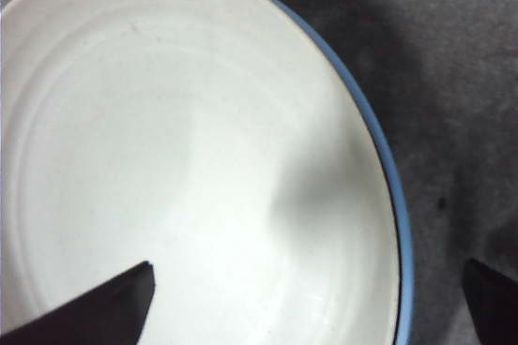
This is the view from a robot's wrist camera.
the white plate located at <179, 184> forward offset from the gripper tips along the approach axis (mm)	54
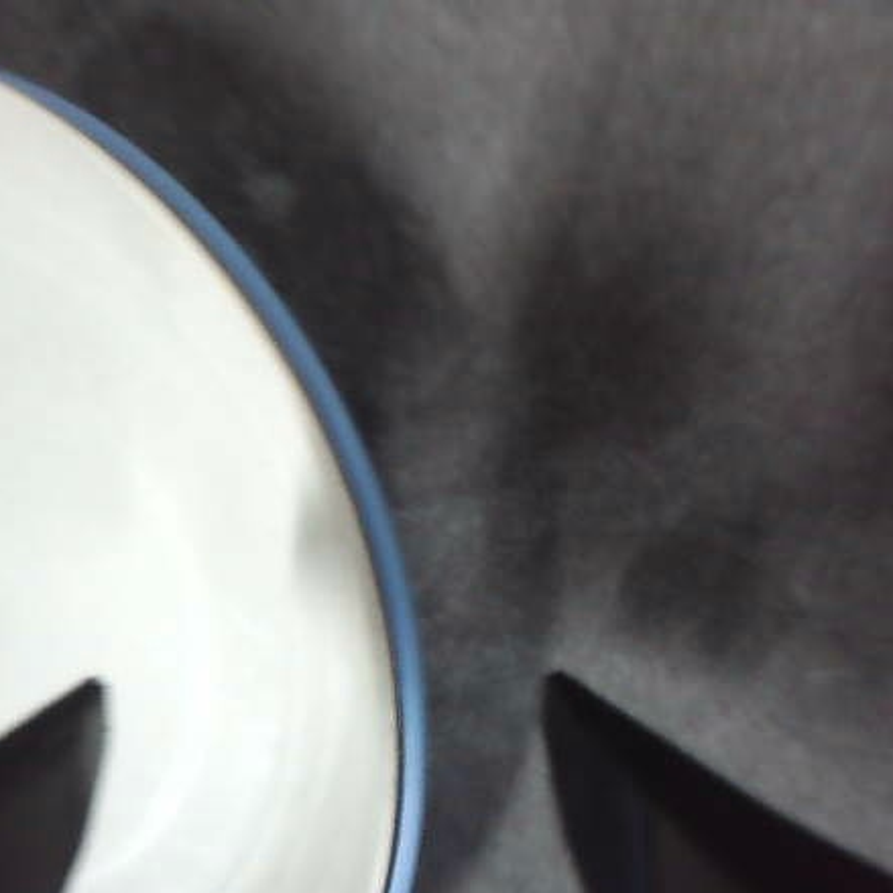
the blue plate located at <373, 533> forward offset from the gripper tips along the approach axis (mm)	15
